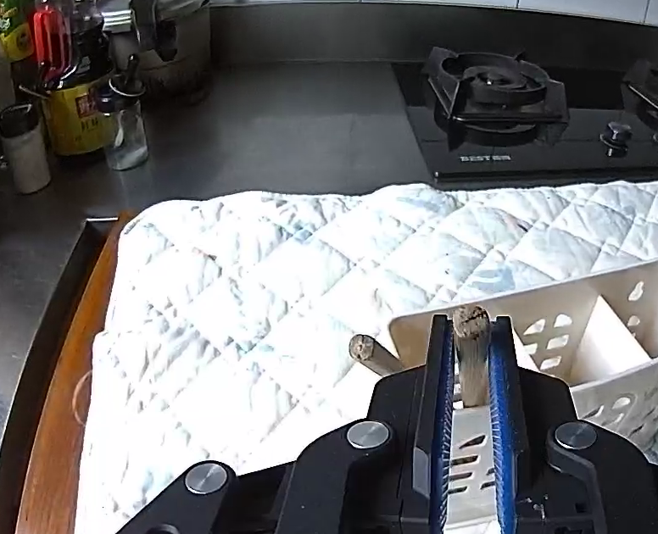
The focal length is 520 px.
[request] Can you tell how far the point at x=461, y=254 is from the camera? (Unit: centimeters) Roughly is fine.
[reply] 48 cm
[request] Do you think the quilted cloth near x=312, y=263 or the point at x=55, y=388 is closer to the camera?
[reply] The point at x=55, y=388
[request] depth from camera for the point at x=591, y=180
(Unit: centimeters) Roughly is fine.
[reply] 65 cm
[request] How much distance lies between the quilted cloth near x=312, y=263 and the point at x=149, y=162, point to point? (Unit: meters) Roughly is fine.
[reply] 0.33 m
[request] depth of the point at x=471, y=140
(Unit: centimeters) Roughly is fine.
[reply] 72 cm
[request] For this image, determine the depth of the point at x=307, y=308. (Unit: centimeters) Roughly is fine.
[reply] 44 cm
